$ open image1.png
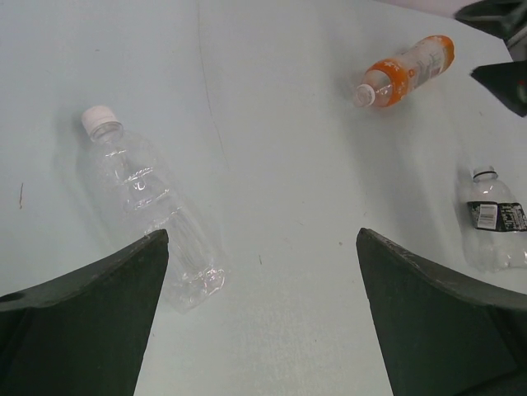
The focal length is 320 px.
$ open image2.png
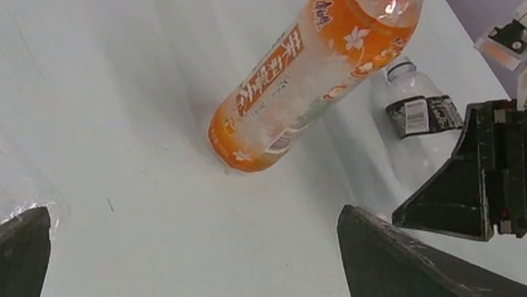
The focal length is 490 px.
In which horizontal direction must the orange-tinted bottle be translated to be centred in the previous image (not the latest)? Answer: Left.
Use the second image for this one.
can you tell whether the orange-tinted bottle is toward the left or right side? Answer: Right.
